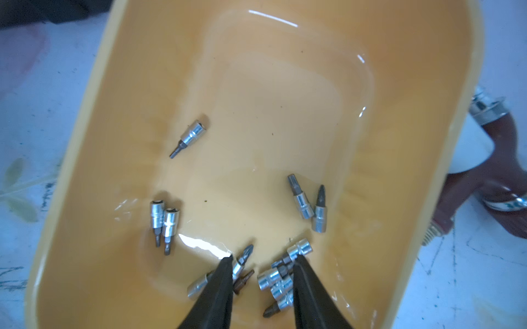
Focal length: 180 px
Tell me if the tool tip is pointed at the storage box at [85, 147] with no more than 40 millimeters of miss. Return a boolean. -> false
How far does the hand need to go straight ahead to be even with the storage box in millimetres? No need to be exact. Tell me briefly. -> 15 millimeters ahead.
